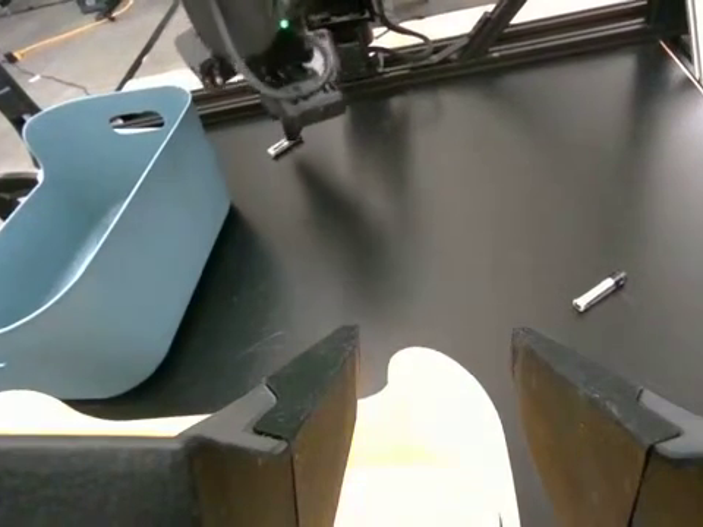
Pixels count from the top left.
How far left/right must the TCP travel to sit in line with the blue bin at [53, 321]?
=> 219 millimetres left.
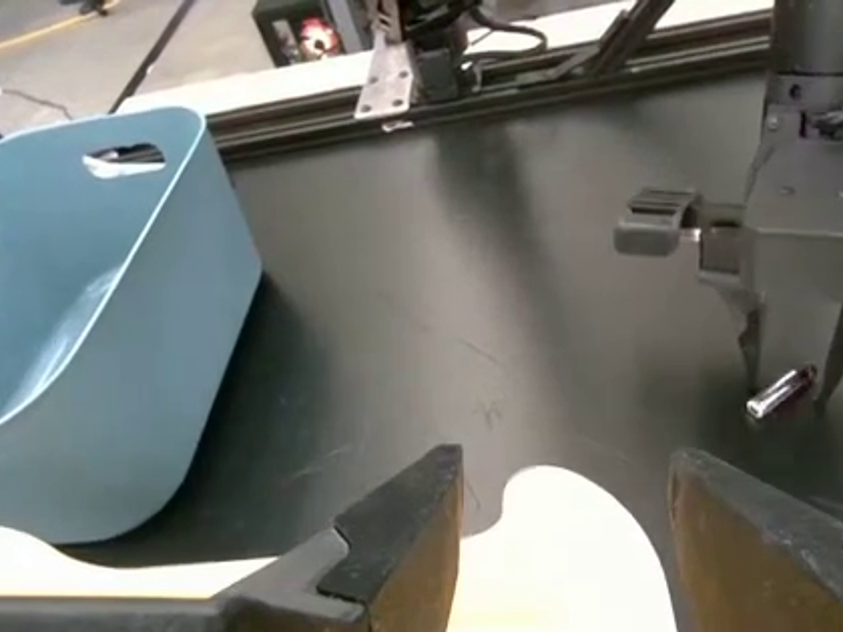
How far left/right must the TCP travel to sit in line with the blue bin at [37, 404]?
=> 213 millimetres left.
